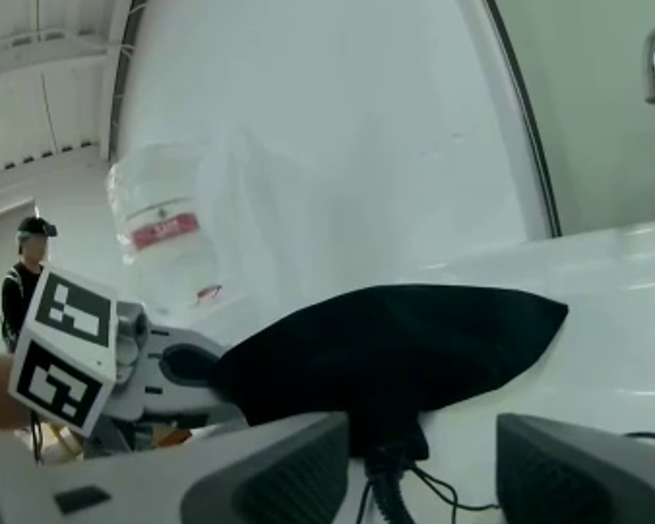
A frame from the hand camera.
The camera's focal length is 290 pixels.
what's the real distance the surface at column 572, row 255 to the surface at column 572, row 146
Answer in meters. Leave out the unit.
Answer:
0.229
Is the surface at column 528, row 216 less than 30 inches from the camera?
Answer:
yes
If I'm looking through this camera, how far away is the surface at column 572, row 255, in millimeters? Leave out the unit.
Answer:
310
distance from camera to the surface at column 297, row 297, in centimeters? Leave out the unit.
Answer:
93.7
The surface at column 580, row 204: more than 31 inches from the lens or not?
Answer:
no
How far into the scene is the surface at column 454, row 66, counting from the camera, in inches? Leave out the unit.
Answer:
14.8
